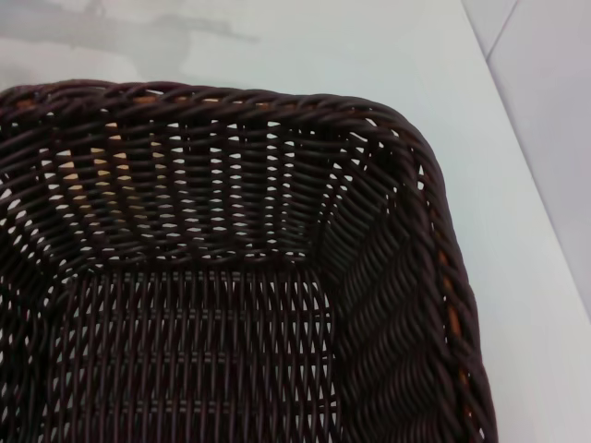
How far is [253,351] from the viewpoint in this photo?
1.016 ft

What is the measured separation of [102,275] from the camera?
324 millimetres

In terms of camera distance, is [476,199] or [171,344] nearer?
[171,344]

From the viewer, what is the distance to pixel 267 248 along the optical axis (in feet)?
1.108

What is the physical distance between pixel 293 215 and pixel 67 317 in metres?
0.134

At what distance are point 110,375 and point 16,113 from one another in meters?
0.138

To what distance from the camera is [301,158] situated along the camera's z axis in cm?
27.8

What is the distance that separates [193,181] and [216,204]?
2.2cm

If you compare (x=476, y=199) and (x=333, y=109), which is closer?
(x=333, y=109)

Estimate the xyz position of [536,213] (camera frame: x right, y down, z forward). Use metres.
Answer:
(0.176, -0.007, 0.425)

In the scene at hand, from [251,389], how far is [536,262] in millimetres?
223

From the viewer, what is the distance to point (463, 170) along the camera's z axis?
44.2 centimetres

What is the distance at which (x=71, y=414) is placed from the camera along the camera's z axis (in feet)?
0.915

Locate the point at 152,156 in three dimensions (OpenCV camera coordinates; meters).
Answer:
(-0.071, -0.032, 0.267)

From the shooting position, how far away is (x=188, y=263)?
1.097 feet

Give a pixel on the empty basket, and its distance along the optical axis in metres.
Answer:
[213,305], 0.321 metres

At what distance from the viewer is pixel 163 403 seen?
28.6cm
